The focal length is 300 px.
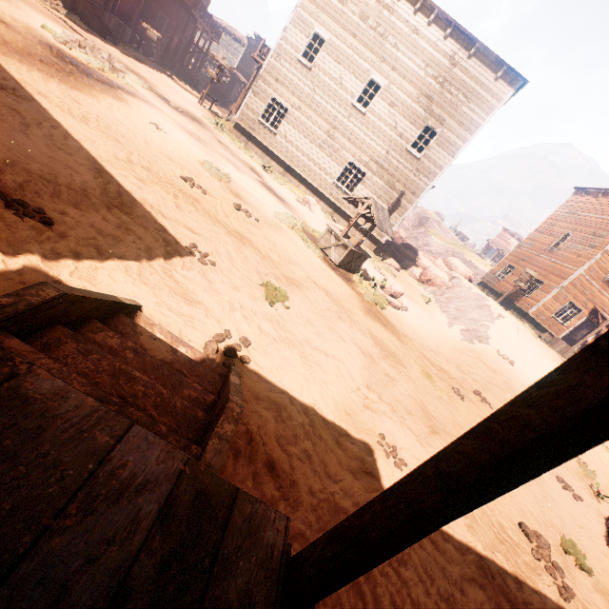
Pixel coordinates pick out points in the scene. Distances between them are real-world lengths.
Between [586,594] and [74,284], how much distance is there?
777 cm

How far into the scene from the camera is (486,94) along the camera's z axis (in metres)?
15.7

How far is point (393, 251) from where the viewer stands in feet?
87.5

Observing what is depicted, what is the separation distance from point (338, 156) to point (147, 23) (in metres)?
21.1

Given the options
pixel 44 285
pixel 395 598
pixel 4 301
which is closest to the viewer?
pixel 4 301

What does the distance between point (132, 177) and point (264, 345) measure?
13.0 ft

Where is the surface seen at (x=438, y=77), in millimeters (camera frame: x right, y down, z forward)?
(7032, -11937, 16016)

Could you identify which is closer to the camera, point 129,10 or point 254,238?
point 254,238

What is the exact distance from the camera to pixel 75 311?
1851mm

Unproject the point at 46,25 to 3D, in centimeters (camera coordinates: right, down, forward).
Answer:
(-819, -885, 965)

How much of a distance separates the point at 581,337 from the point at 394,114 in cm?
2480

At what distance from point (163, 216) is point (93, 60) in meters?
9.08

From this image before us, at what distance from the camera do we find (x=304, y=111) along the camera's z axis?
18.0 meters

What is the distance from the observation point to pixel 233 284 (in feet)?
15.1

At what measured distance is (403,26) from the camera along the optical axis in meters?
15.8

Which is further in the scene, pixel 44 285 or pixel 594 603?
pixel 594 603

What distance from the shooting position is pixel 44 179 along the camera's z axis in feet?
12.1

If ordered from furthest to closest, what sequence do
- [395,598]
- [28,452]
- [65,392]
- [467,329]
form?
1. [467,329]
2. [395,598]
3. [65,392]
4. [28,452]

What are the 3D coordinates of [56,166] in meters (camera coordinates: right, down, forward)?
(-3.28, -1.82, 4.03)

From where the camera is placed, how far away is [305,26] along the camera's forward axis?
16.8 metres

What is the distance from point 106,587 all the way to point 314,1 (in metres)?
23.1

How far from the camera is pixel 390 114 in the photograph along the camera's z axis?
17000mm

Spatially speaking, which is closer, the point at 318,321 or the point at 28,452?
the point at 28,452
